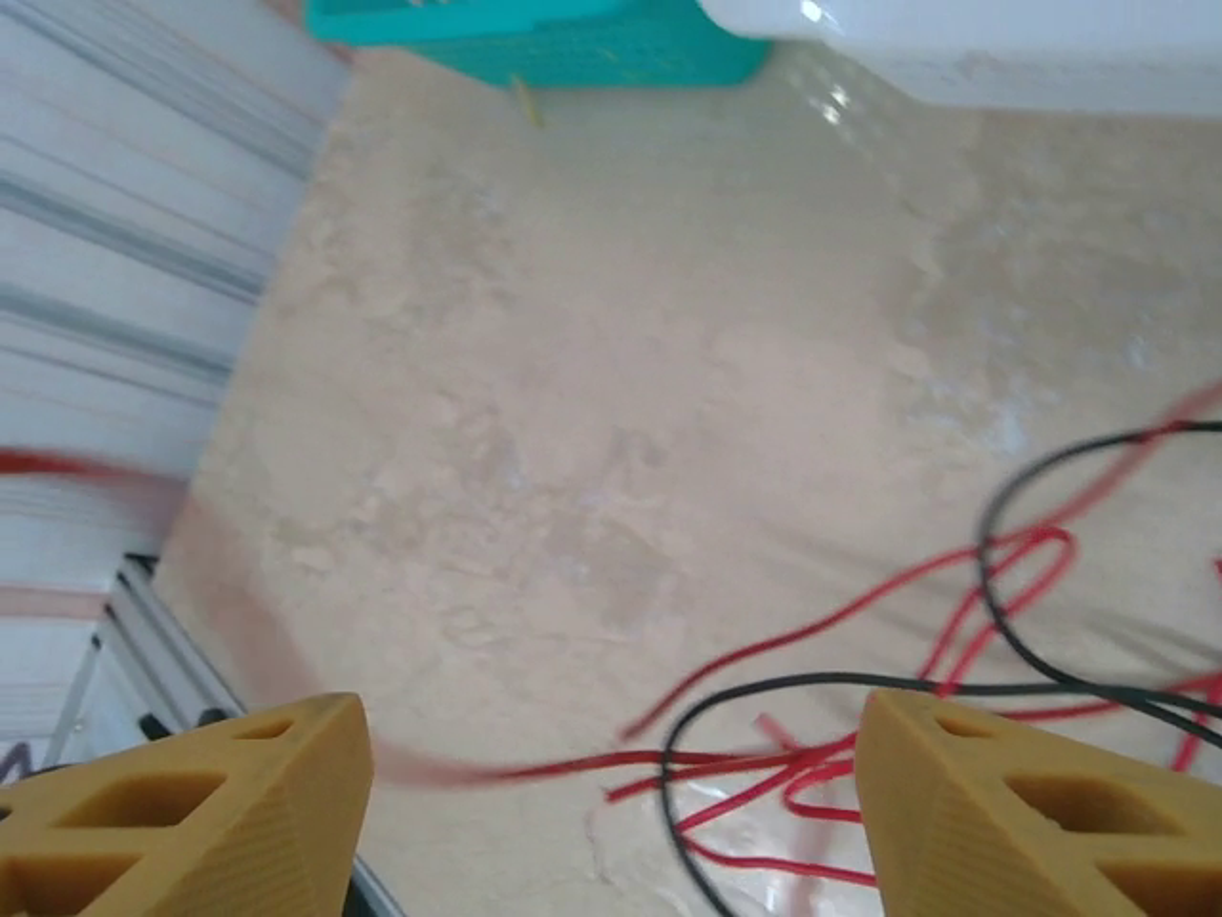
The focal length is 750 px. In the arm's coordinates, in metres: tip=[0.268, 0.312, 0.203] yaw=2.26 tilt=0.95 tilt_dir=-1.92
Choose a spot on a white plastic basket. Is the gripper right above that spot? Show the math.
White plastic basket: pixel (1054, 56)
Where the gripper would land: (958, 710)
Gap right in the picture ≈ 0.062 m
Gap up in the picture ≈ 0.141 m
Picture right, in the arm's axes = (cos(yaw), sin(yaw)) = (cos(2.26), sin(2.26)) = (-0.636, 0.772)
Picture up, in the arm's axes = (-sin(yaw), cos(yaw)) = (-0.772, -0.636)
Move = gap right × picture right + gap up × picture up = 0.062 × (-0.636, 0.772) + 0.141 × (-0.772, -0.636) = (-0.148, -0.042) m
Target = tip + move = (0.268, 0.312) + (-0.148, -0.042) = (0.120, 0.270) m
Distance to move = √((-0.148)² + (-0.042)²) = 0.154 m
Lined up (within 0.02 m)? 0.154 ≥ 0.02, so no
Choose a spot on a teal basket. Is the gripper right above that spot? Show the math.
Teal basket: pixel (541, 52)
Where the gripper would land: (958, 710)
Gap right in the picture ≈ -0.128 m
Gap up in the picture ≈ 0.288 m
Picture right, in the arm's axes = (cos(yaw), sin(yaw)) = (cos(2.26), sin(2.26)) = (-0.636, 0.772)
Picture up, in the arm's axes = (-sin(yaw), cos(yaw)) = (-0.772, -0.636)
Move = gap right × picture right + gap up × picture up = -0.128 × (-0.636, 0.772) + 0.288 × (-0.772, -0.636) = (-0.141, -0.282) m
Target = tip + move = (0.268, 0.312) + (-0.141, -0.282) = (0.127, 0.030) m
Distance to move = √((-0.141)² + (-0.282)²) = 0.315 m
Lined up (within 0.02 m)? 0.315 ≥ 0.02, so no
